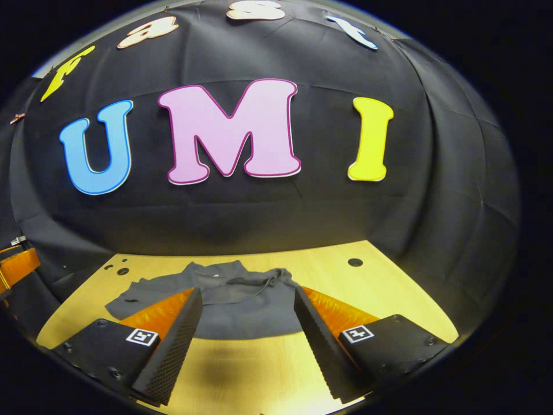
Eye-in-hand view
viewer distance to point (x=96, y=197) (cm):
40.3
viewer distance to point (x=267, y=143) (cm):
44.5
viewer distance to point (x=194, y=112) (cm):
36.9
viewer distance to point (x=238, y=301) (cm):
41.2
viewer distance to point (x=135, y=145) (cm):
36.9
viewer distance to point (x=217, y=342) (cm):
27.3
